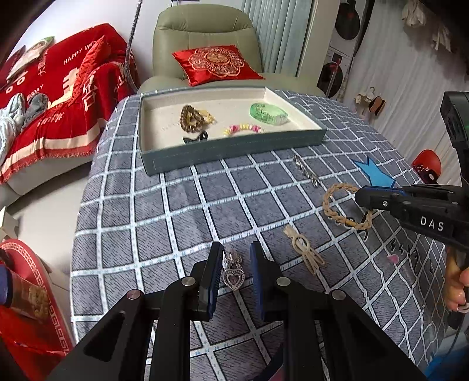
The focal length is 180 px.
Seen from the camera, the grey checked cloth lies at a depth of 0.16 m.
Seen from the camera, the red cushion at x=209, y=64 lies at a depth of 0.74 m.
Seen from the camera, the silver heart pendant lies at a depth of 0.14 m.
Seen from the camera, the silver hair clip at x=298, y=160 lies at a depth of 0.25 m.
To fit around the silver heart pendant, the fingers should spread 0.02 m.
